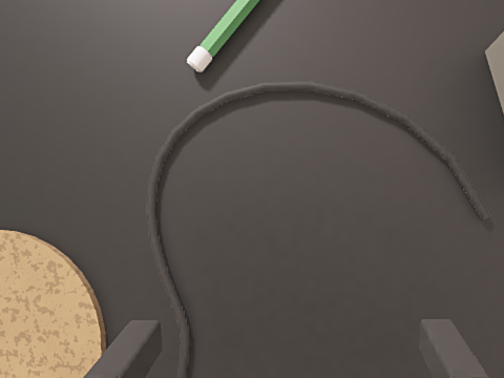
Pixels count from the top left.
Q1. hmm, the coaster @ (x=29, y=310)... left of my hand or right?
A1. My answer: left.

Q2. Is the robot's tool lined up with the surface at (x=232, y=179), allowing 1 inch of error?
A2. no

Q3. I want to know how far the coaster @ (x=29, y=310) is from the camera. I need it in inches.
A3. It's about 7.0 inches away.

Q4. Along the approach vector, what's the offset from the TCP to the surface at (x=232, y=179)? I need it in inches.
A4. 2.4 inches or so.

